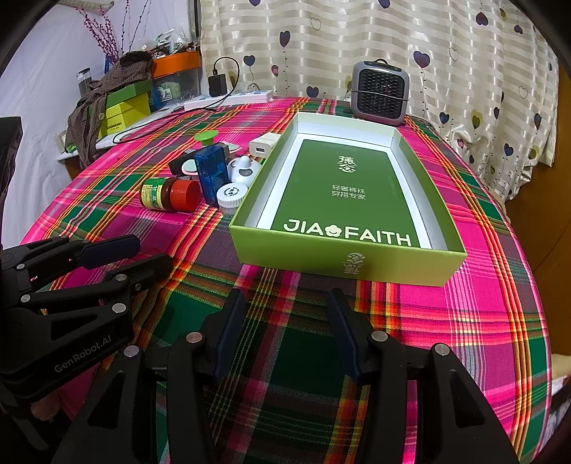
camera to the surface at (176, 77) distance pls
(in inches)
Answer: 23.0
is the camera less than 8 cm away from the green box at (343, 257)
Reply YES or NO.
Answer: NO
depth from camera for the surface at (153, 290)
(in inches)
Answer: 5.1
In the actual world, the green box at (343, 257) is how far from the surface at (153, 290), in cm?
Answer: 12.7
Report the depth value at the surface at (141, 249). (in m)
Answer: 0.157
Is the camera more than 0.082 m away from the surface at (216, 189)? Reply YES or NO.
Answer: YES
